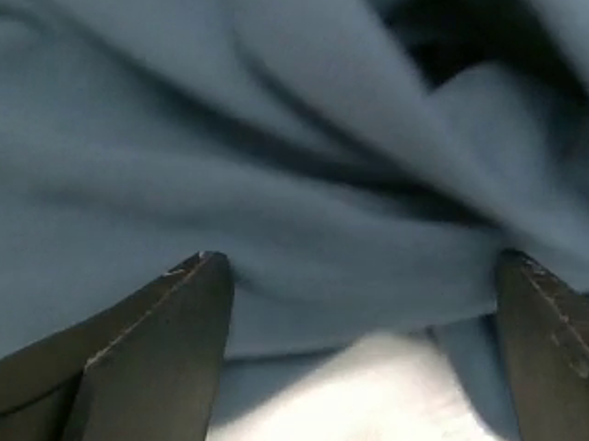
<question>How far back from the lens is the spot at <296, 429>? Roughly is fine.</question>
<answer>about 22 centimeters</answer>
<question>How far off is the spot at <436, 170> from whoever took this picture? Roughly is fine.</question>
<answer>about 14 centimeters</answer>
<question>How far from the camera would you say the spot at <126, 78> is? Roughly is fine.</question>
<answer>about 16 centimeters</answer>
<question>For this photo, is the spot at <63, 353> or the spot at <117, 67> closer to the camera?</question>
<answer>the spot at <63, 353></answer>
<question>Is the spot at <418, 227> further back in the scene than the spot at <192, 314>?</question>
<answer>yep</answer>
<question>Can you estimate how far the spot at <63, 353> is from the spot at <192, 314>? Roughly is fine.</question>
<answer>about 3 centimeters</answer>
